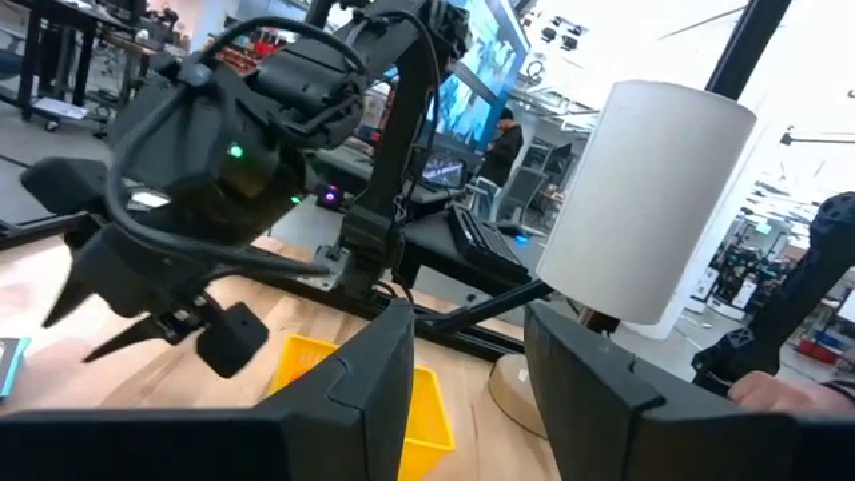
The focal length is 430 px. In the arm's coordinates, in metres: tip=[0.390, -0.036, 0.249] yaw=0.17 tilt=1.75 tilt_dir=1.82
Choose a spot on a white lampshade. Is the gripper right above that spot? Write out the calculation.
White lampshade: pixel (652, 201)
Spot straight below the gripper: below the image
Error right in the image ≈ 0.200 m
Error up in the image ≈ 0.353 m
Image right, in the arm's axes = (cos(yaw), sin(yaw)) = (cos(0.17), sin(0.17)) = (0.986, 0.169)
Image up, in the arm's axes = (-sin(yaw), cos(yaw)) = (-0.169, 0.986)
Move = error right × image right + error up × image up = 0.200 × (0.986, 0.169) + 0.353 × (-0.169, 0.986) = (0.138, 0.382) m
New position = tip + move = (0.390, -0.036) + (0.138, 0.382) = (0.528, 0.346) m
Length of the move = √(0.138² + 0.382²) = 0.406 m
Lined up (within 0.02 m)? 0.406 ≥ 0.02, so no
